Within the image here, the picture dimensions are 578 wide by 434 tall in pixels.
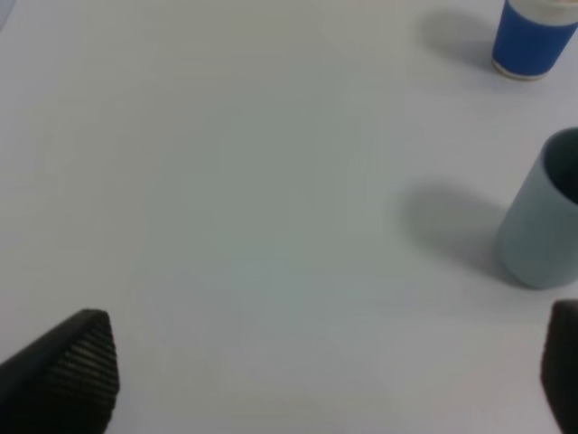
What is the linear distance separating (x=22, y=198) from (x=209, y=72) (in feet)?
0.656

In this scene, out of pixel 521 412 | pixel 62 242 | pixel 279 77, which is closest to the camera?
pixel 521 412

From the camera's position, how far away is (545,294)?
382 mm

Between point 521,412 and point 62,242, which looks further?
point 62,242

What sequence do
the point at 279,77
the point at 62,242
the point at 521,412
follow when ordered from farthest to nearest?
the point at 279,77 > the point at 62,242 > the point at 521,412

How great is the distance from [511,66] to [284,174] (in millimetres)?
231

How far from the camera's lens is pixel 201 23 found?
1.842 ft

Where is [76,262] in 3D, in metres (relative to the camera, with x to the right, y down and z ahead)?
(-0.150, 0.035, 0.393)

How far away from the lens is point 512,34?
0.474 metres

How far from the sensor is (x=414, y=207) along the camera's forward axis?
42.8cm

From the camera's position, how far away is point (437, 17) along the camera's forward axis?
565 mm

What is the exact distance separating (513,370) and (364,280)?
108mm

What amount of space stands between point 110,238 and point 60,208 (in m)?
0.051

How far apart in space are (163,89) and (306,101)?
0.132 m

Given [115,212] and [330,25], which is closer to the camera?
[115,212]

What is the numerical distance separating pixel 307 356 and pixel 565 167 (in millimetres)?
206

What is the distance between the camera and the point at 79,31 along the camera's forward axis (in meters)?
0.550

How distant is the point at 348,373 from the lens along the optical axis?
1.128ft

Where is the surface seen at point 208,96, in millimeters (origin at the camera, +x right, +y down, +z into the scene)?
(-72, -107, 500)

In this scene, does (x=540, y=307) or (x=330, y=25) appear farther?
(x=330, y=25)

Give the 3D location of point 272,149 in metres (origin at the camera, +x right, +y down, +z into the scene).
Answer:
(-0.013, -0.054, 0.463)

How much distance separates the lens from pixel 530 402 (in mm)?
334

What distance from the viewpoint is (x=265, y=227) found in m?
0.415
